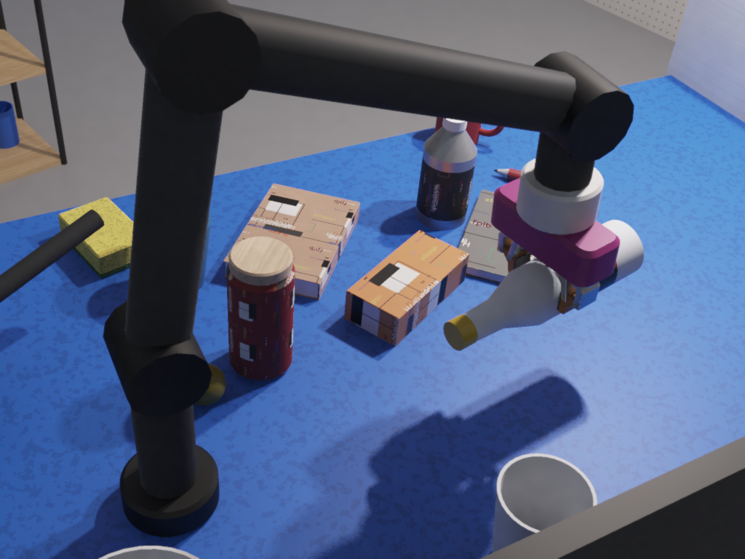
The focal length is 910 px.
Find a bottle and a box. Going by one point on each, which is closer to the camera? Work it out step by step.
Bottle: pixel (446, 177), depth ~ 114.0 cm
Box: pixel (405, 287), depth ~ 103.3 cm
Comparison: 103.3 < 114.0
Answer: box
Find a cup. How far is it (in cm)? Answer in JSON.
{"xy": [538, 496], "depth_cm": 80.8}
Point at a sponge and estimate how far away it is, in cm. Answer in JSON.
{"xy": [107, 241], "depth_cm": 106.7}
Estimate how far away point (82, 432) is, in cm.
89.2
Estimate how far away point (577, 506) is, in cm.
78.0
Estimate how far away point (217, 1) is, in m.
0.542
